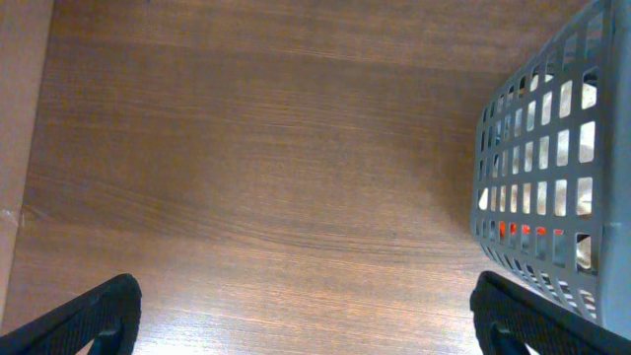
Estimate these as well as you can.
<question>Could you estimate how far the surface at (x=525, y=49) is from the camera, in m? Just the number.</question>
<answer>0.440</answer>
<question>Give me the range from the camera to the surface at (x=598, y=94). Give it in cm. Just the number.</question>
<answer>18.1</answer>
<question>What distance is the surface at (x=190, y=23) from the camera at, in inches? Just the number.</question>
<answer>18.7</answer>
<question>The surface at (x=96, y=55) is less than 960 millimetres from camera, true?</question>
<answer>yes</answer>
